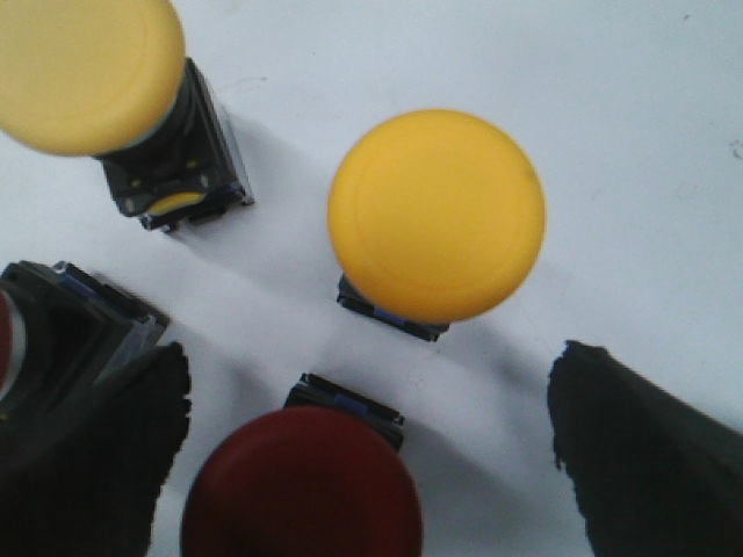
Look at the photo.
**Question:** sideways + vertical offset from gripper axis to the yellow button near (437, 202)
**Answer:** Translate 1.1 cm right and 4.6 cm up.

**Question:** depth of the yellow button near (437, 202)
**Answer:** Estimated at 9.8 cm.

